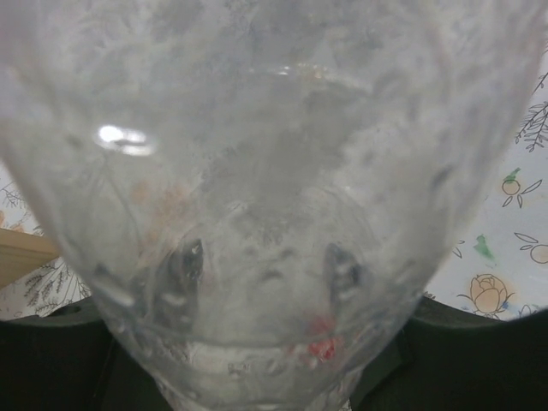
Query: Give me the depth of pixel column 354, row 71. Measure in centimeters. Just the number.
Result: 25.1
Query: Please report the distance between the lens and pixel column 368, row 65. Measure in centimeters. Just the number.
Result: 24.9
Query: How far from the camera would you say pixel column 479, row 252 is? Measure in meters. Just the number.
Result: 0.173
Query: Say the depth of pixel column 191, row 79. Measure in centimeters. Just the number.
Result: 28.5
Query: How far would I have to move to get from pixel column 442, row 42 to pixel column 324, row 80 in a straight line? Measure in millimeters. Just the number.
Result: 88
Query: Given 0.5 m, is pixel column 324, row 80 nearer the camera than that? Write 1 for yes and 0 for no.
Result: 1
